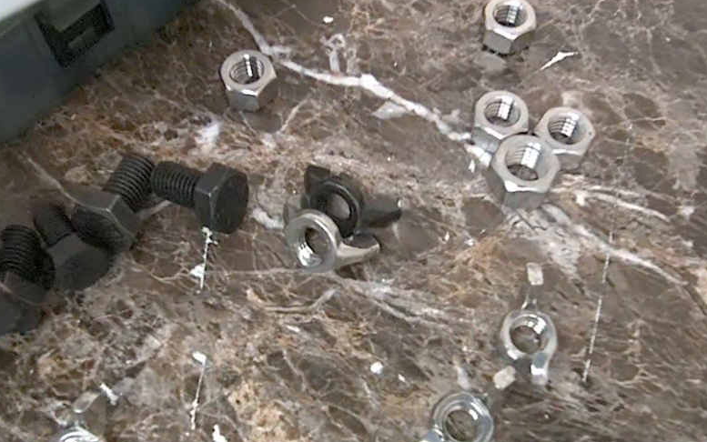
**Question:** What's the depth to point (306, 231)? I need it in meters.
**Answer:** 0.221 m

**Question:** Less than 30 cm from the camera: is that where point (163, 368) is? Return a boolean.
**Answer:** true

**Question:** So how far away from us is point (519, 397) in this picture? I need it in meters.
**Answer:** 0.199 m

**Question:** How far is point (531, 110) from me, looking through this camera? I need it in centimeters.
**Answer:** 26.2 cm

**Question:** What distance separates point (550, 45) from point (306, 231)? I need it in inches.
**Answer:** 5.5 in

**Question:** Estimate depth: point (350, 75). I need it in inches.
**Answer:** 10.8 in

